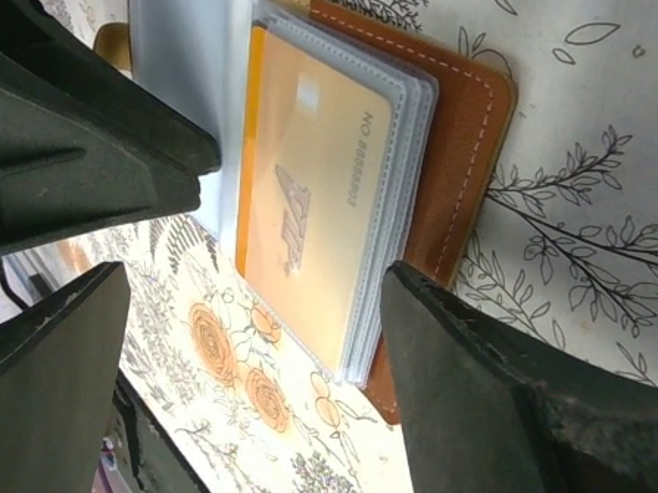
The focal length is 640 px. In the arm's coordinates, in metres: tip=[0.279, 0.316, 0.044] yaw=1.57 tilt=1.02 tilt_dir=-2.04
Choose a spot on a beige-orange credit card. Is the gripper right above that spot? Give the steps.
Beige-orange credit card: at (315, 116)
Spot straight below the gripper: (339, 241)
Offset right in the picture: about -0.012 m
Offset up in the picture: about 0.030 m
Picture right, in the arm's axes = (cos(yaw), sin(yaw)) = (cos(1.57), sin(1.57)) = (0.001, 1.000)
Picture up, in the arm's axes = (-sin(yaw), cos(yaw)) = (-1.000, 0.001)
Move = offset right * picture right + offset up * picture up = -0.012 * (0.001, 1.000) + 0.030 * (-1.000, 0.001) = (-0.030, -0.012) m
Target = tip + move = (0.279, 0.316) + (-0.030, -0.012) = (0.249, 0.304) m
Distance to move = sqrt((-0.030)^2 + (-0.012)^2) = 0.032 m
Lined up (within 0.02 m)? 0.032 >= 0.02, so no
